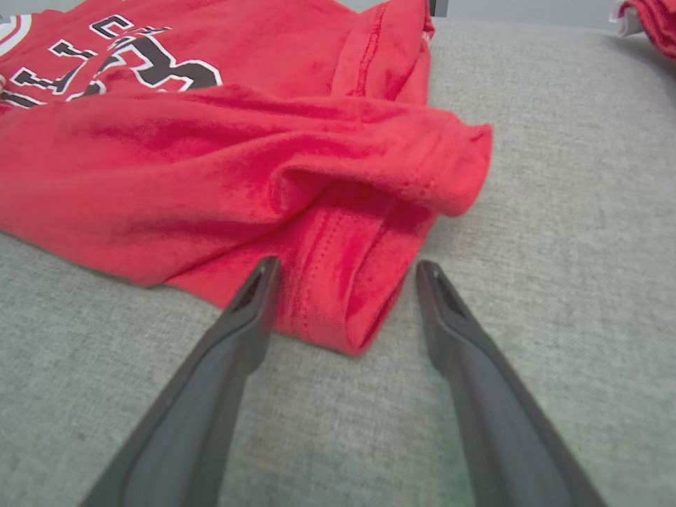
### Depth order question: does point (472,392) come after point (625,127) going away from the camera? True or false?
False

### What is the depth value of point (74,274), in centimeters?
12.3 centimetres

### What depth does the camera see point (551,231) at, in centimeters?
11.5 centimetres

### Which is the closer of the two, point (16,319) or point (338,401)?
Point (338,401)

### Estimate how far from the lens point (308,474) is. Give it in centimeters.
8.2 centimetres

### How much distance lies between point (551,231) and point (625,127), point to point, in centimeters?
8.2 centimetres

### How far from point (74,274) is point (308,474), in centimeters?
10.6 centimetres

